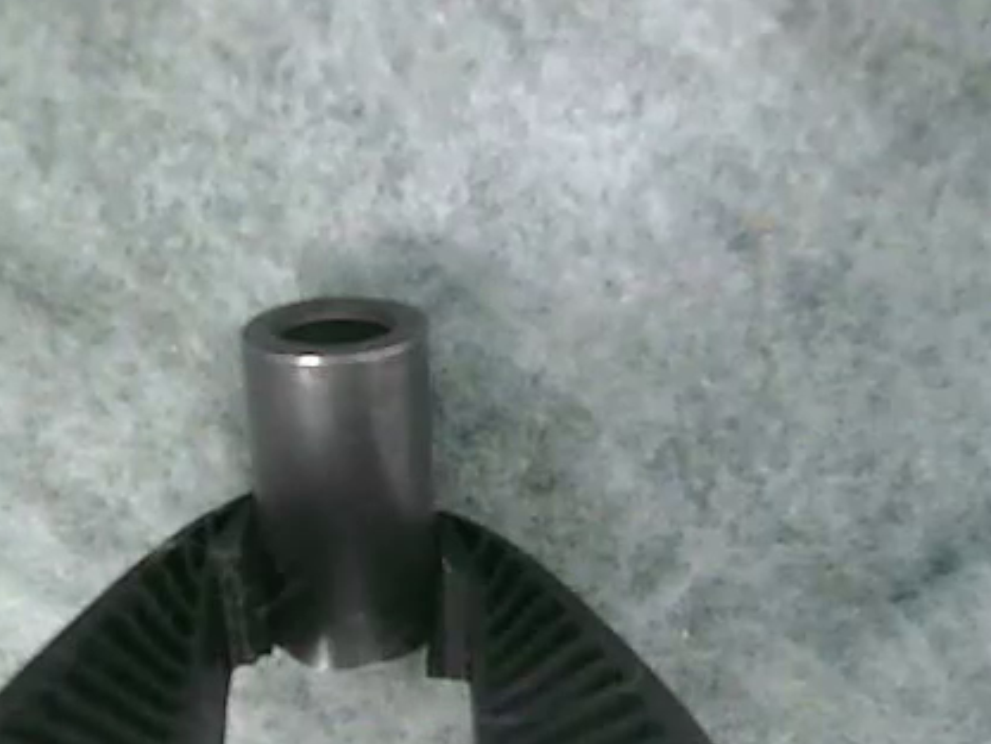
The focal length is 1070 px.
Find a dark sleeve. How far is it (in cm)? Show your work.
Pixel: (333, 474)
Endpoints: (331, 299), (358, 664)
Size in pixels = sqrt((358 - 331)**2 + (664 - 299)**2) = 366 px
True size ~ 3.8 cm
Distance from the camera = focal length * true size / size in pixels = 1070 * 3.8 / 366 = 11.1 cm
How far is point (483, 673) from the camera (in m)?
0.10
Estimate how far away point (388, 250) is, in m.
0.12
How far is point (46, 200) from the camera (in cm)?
11.1
